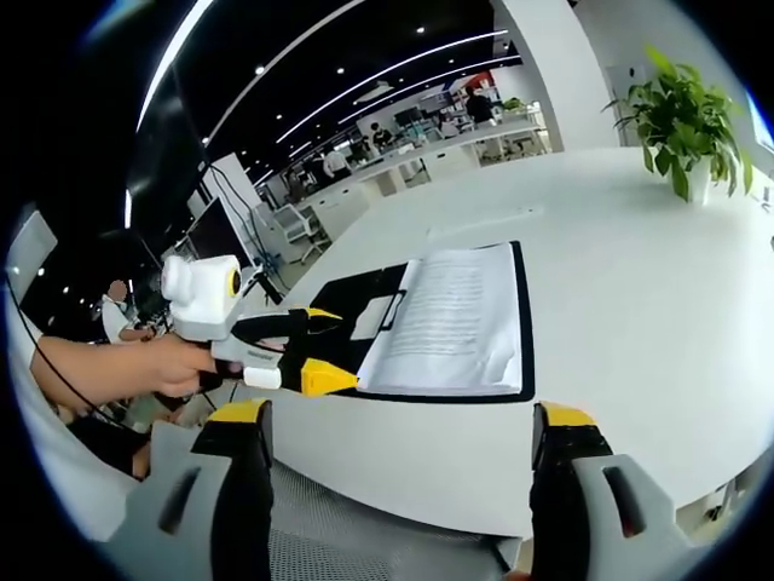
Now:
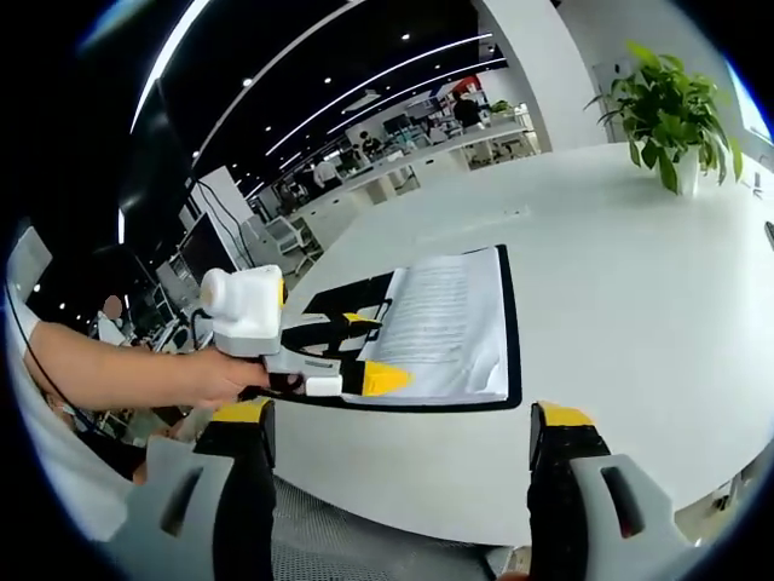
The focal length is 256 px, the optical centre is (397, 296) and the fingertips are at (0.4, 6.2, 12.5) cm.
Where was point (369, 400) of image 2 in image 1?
[383, 389]
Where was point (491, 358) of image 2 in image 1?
[506, 352]
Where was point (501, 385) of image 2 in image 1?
[515, 378]
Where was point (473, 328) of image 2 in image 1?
[488, 322]
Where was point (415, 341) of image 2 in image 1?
[430, 332]
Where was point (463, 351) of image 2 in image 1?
[479, 344]
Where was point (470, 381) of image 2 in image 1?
[485, 373]
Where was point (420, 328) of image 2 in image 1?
[435, 320]
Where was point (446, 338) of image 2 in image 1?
[461, 330]
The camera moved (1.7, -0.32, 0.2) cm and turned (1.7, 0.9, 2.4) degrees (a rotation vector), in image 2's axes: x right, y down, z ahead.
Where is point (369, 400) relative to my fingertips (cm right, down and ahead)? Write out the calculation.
In image 1: (383, 389)
Lens distortion: too large to triangulate
Estimated depth ≈ 30.1 cm
Right of the camera ≈ -3.5 cm
Down from the camera ≈ 13.0 cm
Offset = (right, down, depth) - fingertips = (-3.5, 13.0, 30.1) - (0.4, 6.2, 12.5) = (-3.9, 6.8, 17.6) cm
Between the fingers? no
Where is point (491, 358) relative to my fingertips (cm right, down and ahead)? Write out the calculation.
In image 1: (506, 352)
Lens distortion: too large to triangulate
Estimated depth ≈ 26.0 cm
Right of the camera ≈ 10.3 cm
Down from the camera ≈ 6.8 cm
Offset = (right, down, depth) - fingertips = (10.3, 6.8, 26.0) - (0.4, 6.2, 12.5) = (9.9, 0.6, 13.5) cm
Between the fingers? no
